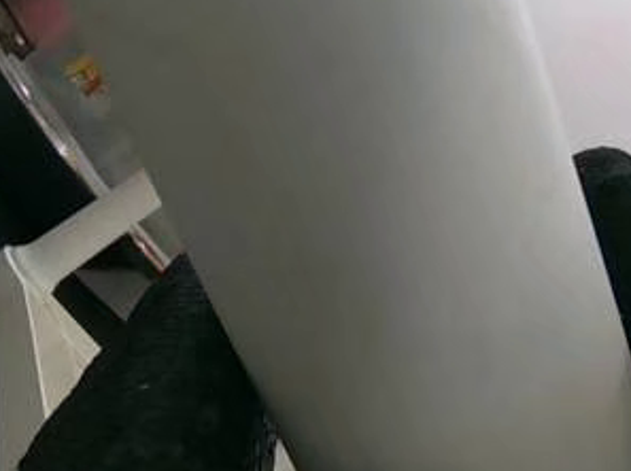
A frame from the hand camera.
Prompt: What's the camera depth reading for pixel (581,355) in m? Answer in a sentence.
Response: Its depth is about 0.065m.

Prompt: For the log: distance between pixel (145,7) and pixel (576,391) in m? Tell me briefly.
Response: Estimated: 0.041m.

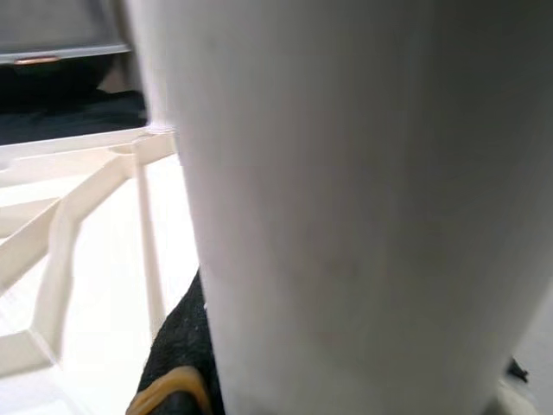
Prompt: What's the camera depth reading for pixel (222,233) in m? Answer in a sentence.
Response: Its depth is about 0.060m.

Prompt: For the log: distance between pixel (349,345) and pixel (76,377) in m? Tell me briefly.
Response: Estimated: 0.187m.

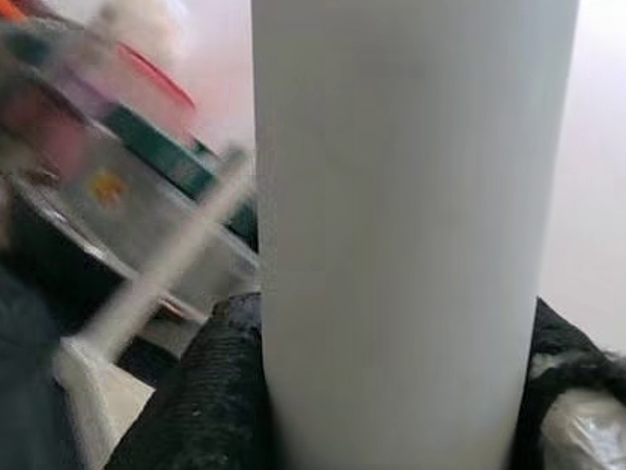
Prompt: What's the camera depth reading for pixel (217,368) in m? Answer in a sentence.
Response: Its depth is about 0.069m.

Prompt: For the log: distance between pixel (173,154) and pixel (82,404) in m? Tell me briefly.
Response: Estimated: 0.394m.

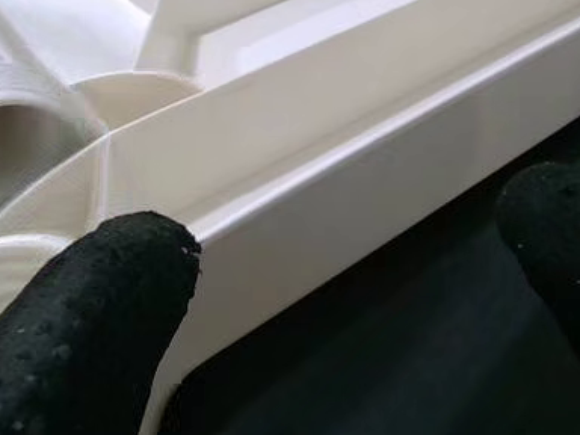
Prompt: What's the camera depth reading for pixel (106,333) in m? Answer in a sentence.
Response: Its depth is about 0.075m.

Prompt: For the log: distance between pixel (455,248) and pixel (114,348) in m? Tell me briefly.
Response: Estimated: 0.112m.

